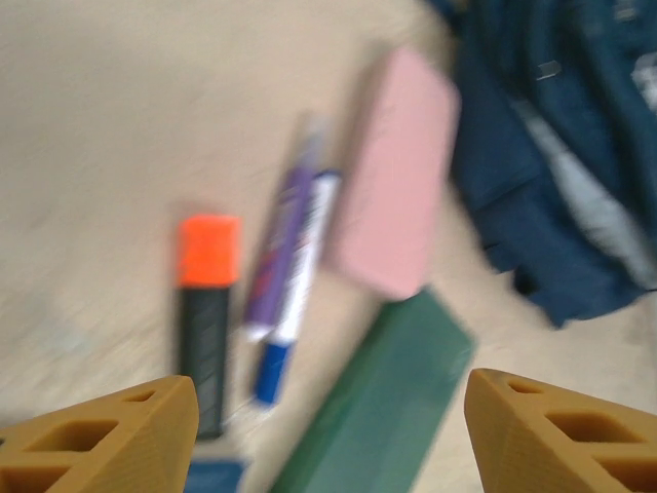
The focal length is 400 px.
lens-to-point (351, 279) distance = 23.1 centimetres
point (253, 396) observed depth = 20.9 centimetres
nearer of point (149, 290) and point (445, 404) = Point (149, 290)
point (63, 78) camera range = 18.0 centimetres
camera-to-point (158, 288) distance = 19.2 centimetres
